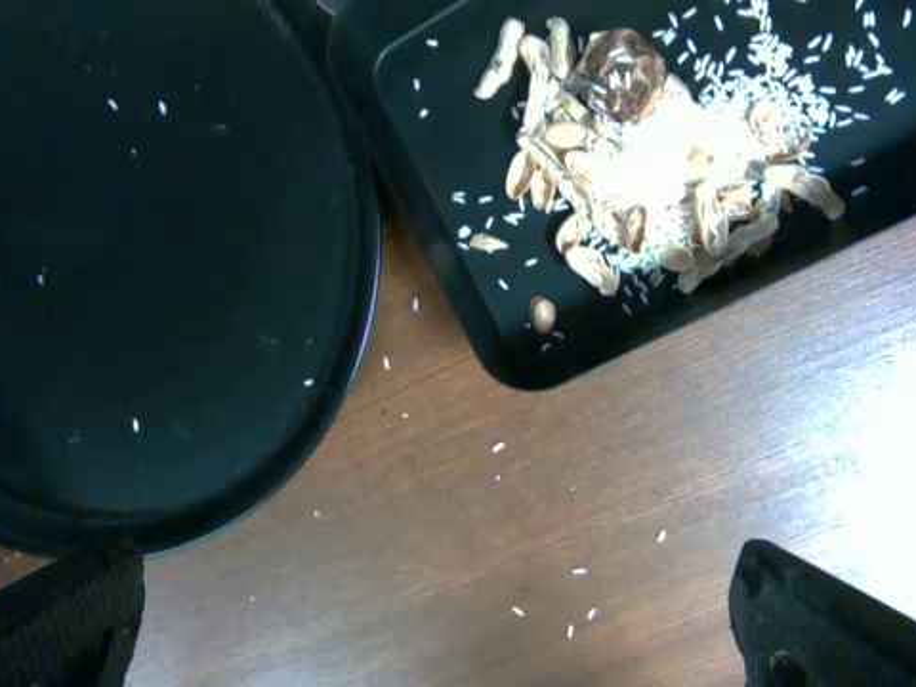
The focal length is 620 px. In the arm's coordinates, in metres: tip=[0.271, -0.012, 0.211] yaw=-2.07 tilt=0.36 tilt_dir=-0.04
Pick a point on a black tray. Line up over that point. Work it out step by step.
Black tray: pixel (445, 153)
Where the gripper would land: (504, 376)
Offset right in the image ≈ -0.031 m
Offset up in the image ≈ 0.103 m
Image right, in the arm's axes = (cos(yaw), sin(yaw)) = (cos(-2.07), sin(-2.07)) = (-0.479, -0.878)
Image up, in the arm's axes = (-sin(yaw), cos(yaw)) = (0.878, -0.479)
Move = offset right × image right + offset up × image up = -0.031 × (-0.479, -0.878) + 0.103 × (0.878, -0.479) = (0.105, -0.022) m
Goal = tip + move = (0.271, -0.012) + (0.105, -0.022) = (0.376, -0.034) m
Distance to move = √(0.105² + (-0.022)²) = 0.107 m
Lined up before the move (within 0.02 m)? 0.107 ≥ 0.02, so no
